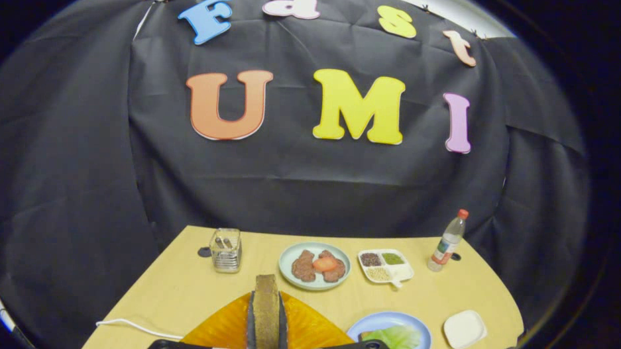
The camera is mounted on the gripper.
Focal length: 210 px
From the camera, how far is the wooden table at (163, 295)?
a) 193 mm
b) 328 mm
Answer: b) 328 mm
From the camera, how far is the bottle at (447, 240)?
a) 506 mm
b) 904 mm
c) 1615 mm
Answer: a) 506 mm
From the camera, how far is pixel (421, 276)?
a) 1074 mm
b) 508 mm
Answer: b) 508 mm
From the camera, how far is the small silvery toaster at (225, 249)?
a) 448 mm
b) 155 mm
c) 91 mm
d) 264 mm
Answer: a) 448 mm
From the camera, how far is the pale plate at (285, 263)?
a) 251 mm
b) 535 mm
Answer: b) 535 mm
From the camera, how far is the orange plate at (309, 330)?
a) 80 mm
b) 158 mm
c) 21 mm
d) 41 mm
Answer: a) 80 mm
